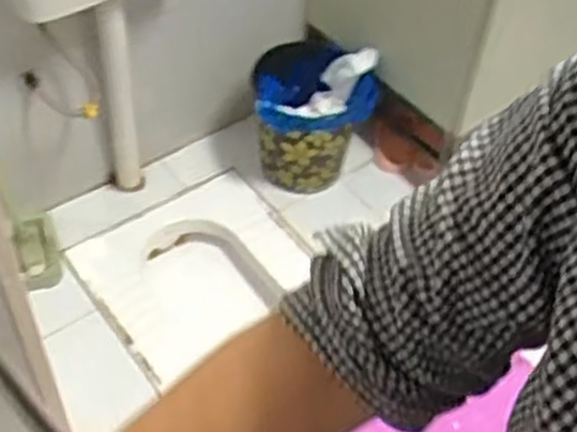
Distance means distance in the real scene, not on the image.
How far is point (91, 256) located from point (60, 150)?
23.8 cm

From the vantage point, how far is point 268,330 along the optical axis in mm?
407

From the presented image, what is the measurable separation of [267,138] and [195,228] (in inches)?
10.44

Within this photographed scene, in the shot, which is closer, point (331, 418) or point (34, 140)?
point (331, 418)

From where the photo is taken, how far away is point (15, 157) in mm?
1515

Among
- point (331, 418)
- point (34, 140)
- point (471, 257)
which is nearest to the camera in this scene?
point (471, 257)

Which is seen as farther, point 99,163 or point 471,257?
point 99,163

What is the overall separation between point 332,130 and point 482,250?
4.337 ft

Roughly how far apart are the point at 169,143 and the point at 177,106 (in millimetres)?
118

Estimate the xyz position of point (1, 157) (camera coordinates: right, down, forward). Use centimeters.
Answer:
(-53.5, -10.9, 148.7)

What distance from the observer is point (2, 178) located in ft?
5.000

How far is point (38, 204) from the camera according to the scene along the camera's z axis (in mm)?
1642

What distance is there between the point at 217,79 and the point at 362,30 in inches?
13.23

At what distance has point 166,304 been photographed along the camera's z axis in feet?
5.402

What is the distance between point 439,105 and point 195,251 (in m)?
0.621

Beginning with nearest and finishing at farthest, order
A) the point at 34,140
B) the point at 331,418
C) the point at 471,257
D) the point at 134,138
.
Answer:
1. the point at 471,257
2. the point at 331,418
3. the point at 34,140
4. the point at 134,138

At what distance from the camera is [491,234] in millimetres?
312

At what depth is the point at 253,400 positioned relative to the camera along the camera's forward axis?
40.0 cm

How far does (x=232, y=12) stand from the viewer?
1.604 metres

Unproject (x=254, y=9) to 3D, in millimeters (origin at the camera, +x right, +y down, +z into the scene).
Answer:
(-71, -428, 1652)

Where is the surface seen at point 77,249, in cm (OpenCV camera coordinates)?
(-43.8, 7.0, 165.8)

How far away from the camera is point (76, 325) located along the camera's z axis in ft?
5.105

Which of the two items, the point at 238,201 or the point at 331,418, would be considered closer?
the point at 331,418
